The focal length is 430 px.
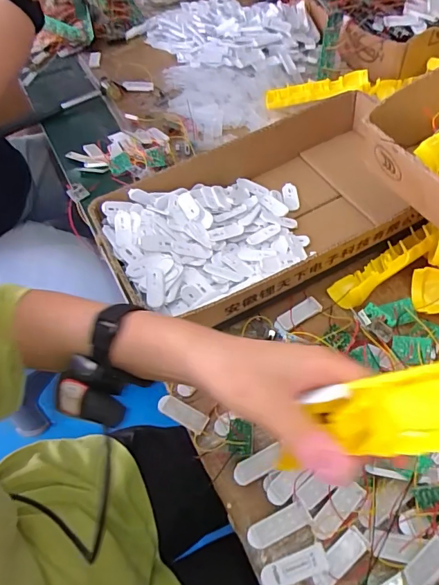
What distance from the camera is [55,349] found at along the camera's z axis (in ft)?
1.130

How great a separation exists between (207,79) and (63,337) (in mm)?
616

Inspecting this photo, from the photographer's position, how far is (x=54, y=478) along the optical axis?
52.4 cm

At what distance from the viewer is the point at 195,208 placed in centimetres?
56.0

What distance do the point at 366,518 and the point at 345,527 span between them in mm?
20

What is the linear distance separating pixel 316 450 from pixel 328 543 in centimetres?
20.7

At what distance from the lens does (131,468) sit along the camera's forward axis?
577mm

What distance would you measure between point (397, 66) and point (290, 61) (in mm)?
192

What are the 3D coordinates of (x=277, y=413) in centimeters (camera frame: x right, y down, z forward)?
(3.2, 6.7, 24.0)

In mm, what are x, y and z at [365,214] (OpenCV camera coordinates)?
(189, -102, 560)

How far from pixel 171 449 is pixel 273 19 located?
82.3 cm

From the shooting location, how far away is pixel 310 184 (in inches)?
24.34

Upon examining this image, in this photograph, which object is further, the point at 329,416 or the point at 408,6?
the point at 408,6

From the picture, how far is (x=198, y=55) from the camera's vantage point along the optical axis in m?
0.826

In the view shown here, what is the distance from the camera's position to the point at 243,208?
0.574 meters

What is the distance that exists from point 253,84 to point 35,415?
951 millimetres

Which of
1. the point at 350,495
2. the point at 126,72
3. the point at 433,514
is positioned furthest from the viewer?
the point at 126,72

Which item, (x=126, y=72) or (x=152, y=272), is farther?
(x=126, y=72)

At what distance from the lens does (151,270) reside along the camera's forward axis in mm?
499

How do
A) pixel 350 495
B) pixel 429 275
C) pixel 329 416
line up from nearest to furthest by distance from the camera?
pixel 329 416, pixel 350 495, pixel 429 275

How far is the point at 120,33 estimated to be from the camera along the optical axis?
947 mm

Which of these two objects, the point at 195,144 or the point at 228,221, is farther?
the point at 195,144

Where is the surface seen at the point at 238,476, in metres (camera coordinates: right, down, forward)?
(0.018, 0.176, 0.413)
